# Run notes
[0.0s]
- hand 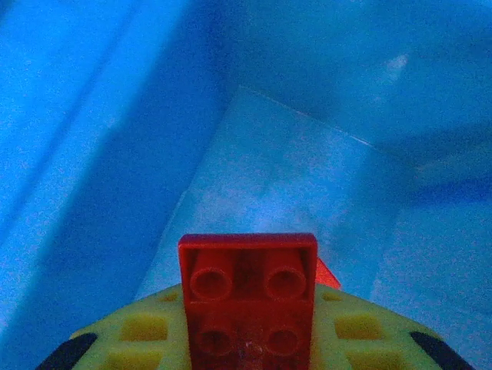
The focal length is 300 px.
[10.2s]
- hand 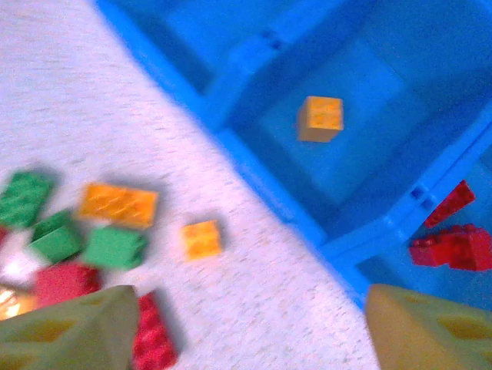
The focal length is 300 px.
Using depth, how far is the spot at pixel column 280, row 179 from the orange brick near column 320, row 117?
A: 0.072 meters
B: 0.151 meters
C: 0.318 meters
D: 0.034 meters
A
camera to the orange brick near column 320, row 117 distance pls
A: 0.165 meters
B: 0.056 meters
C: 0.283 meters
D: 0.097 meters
C
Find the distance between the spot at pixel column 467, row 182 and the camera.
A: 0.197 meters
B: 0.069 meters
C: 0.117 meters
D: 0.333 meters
D
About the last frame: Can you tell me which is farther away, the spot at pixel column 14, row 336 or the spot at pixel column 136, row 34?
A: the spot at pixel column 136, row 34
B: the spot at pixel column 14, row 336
A
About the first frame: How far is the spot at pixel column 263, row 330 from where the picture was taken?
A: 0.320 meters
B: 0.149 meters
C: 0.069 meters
C
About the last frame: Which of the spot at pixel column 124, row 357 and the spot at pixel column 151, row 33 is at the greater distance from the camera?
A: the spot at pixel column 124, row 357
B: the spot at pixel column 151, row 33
B
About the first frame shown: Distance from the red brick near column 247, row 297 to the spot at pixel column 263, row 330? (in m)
0.009 meters
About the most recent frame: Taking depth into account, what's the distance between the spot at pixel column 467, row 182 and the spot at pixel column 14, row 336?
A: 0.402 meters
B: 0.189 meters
A
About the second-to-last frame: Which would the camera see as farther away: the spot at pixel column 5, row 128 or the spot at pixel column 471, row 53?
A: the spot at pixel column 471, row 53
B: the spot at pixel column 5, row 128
B
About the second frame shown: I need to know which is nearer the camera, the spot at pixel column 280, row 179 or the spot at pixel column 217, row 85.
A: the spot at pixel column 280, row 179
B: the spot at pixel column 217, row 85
B
